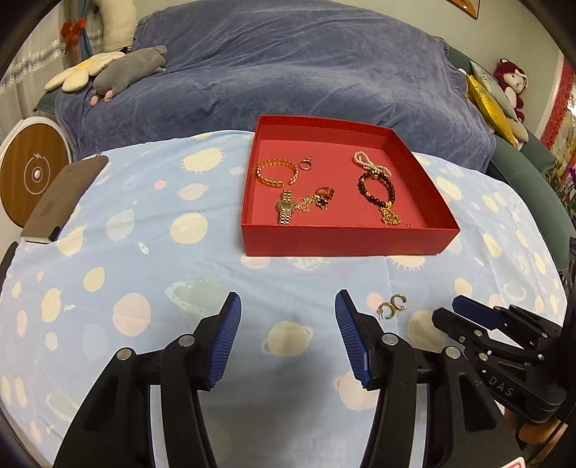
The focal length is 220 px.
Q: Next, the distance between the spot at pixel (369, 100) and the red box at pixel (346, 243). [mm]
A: Estimated: 747 mm.
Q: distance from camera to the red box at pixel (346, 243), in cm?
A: Its depth is about 21.0 cm.
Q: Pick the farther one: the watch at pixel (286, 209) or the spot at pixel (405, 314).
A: I think the watch at pixel (286, 209).
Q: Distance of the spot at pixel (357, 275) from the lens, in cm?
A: That's 21.9 cm.
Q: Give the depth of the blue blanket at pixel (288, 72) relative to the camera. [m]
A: Roughly 0.694 m from the viewpoint.
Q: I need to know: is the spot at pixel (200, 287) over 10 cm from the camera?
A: yep
